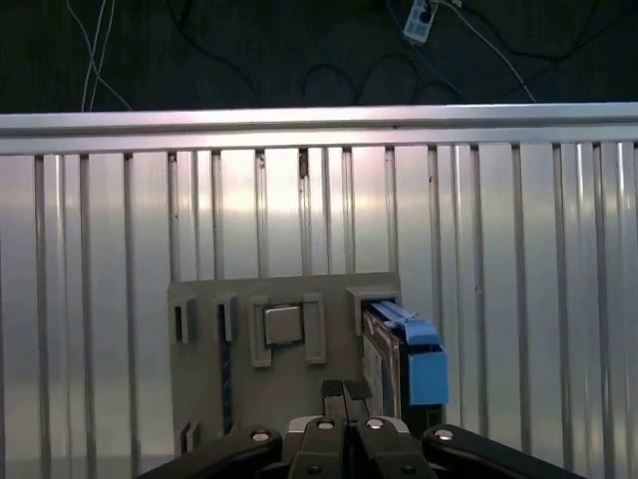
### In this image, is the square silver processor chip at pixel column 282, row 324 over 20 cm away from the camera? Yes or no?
Yes.

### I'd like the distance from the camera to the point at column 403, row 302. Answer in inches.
I'd say 14.3 in.

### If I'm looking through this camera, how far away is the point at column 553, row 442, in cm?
36.4 cm, roughly.

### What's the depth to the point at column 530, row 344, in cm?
That's 36.7 cm.

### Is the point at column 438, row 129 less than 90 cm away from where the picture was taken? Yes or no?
Yes.

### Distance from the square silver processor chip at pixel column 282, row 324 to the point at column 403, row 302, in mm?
Roughly 112 mm.

